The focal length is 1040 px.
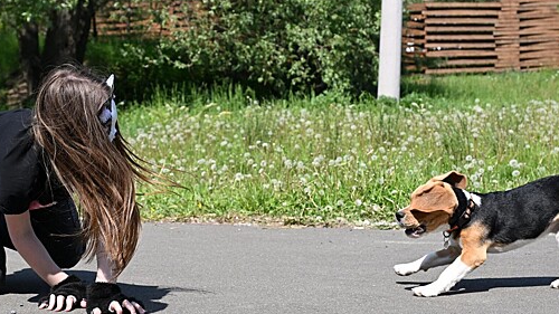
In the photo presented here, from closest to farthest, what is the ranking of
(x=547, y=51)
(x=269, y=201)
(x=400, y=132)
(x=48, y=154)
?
(x=48, y=154)
(x=269, y=201)
(x=400, y=132)
(x=547, y=51)

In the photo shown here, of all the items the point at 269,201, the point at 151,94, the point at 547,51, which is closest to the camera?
the point at 269,201

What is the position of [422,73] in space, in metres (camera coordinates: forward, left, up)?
(23.77, -3.25, 1.91)

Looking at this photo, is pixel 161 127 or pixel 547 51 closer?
pixel 161 127

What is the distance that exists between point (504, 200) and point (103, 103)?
2.30 meters

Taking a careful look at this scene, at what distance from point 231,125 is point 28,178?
283 inches

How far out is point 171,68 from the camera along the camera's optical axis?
66.8 ft

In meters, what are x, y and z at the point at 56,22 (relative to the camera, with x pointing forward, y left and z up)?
(18.98, 4.07, 2.45)

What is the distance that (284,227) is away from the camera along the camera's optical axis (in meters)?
8.19

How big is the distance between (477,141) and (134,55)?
10.4m

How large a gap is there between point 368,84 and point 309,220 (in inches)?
400

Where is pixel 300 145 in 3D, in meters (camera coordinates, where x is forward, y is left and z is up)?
(10.49, -0.21, 0.11)

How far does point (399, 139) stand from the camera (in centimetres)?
1061

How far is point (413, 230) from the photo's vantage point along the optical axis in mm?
5638

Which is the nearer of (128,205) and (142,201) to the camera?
(128,205)

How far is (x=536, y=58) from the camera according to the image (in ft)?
89.4

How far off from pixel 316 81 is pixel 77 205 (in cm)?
1262

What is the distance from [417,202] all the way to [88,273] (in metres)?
2.29

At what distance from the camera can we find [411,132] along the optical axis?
429 inches

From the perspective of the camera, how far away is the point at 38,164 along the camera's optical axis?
16.4 feet

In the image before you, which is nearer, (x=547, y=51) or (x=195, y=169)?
(x=195, y=169)

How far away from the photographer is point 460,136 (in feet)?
33.4

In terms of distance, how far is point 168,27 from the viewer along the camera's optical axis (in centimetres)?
1820
